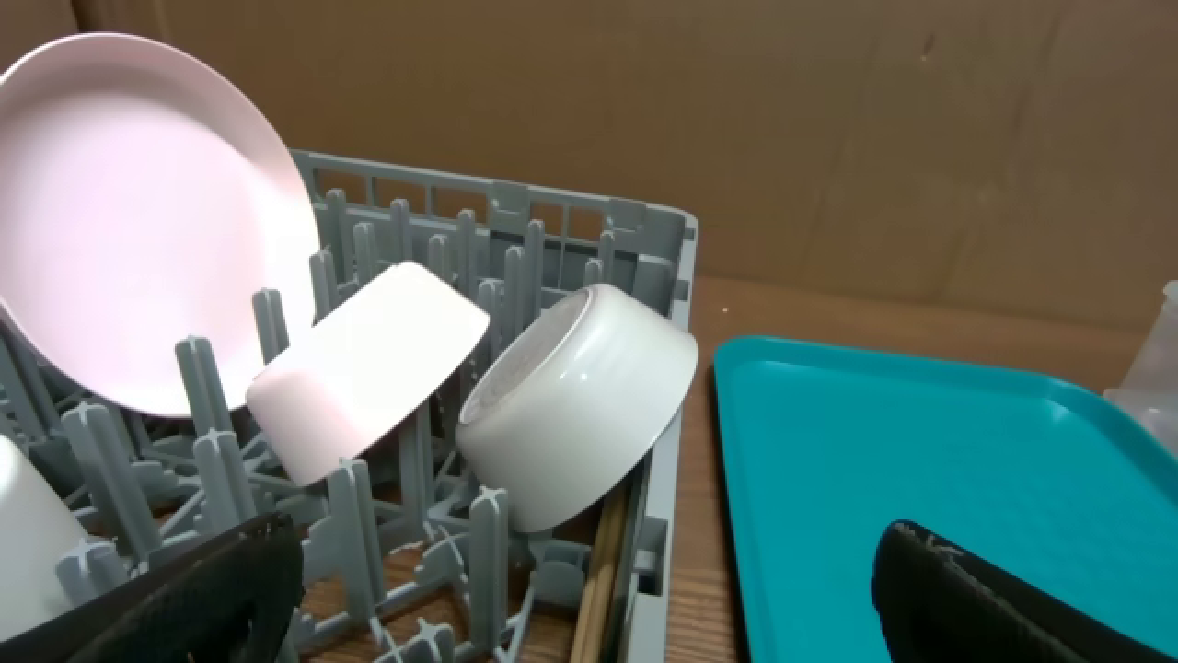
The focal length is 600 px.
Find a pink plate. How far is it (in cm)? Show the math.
Location: (157, 214)
Edges: (159, 45), (159, 415)
Span in the image = 415 − 45 = 370 px
Real span ≈ 18.1 cm
Distance = focal length × real span / span in the image = 600 × 18.1 / 370 = 29.4 cm
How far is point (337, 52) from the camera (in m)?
0.552
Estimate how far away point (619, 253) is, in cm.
48.6
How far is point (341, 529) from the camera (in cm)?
21.5
